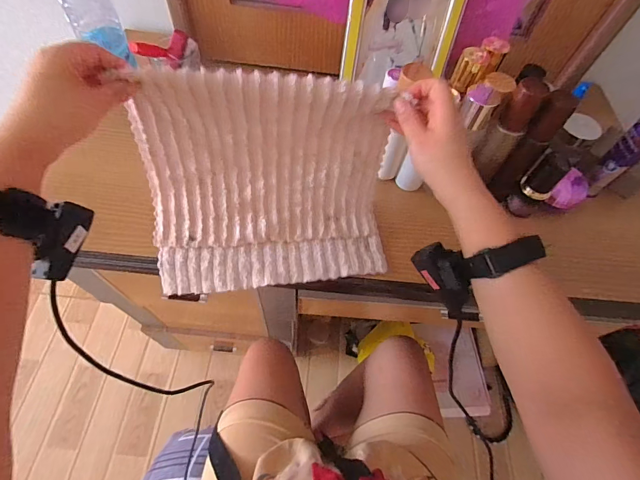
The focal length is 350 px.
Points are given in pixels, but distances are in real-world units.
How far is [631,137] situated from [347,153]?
39.8cm

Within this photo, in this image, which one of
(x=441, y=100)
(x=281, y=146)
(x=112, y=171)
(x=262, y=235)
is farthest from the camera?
(x=112, y=171)

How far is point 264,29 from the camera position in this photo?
0.60m

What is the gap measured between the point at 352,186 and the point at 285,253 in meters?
0.13

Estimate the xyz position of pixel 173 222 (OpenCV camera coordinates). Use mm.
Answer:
(-194, -24, 462)

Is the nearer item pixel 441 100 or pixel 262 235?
pixel 441 100

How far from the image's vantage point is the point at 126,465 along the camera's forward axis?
0.93 meters

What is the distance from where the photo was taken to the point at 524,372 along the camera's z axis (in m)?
0.30

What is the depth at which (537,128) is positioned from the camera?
46.0 cm

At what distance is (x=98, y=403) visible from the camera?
0.98m

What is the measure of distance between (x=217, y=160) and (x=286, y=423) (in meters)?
0.44

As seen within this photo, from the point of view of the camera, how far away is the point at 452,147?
1.083ft

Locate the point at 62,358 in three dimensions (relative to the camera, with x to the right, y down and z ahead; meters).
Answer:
(-0.777, 0.358, 1.052)

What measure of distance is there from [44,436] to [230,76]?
1.12 metres

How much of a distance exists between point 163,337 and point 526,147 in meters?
0.89

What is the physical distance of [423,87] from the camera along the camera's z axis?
1.174 feet

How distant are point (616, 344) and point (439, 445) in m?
0.80

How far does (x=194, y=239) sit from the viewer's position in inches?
18.20

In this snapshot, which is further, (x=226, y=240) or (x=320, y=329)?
(x=320, y=329)

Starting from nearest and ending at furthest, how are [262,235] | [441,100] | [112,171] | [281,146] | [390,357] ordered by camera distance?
1. [441,100]
2. [281,146]
3. [262,235]
4. [112,171]
5. [390,357]

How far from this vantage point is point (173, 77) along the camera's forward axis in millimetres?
335

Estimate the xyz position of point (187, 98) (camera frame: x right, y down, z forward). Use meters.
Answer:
(-0.137, -0.147, 0.363)
